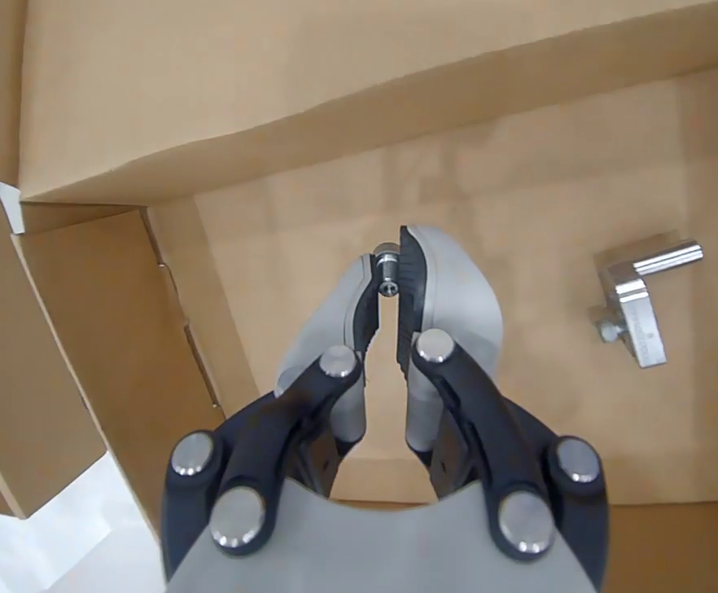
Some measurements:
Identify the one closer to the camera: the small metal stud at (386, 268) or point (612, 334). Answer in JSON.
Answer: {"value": "small metal stud at (386, 268)"}
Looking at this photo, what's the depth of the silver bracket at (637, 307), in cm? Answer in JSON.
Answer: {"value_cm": 14.1}
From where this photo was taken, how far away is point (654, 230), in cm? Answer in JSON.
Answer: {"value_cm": 14.8}
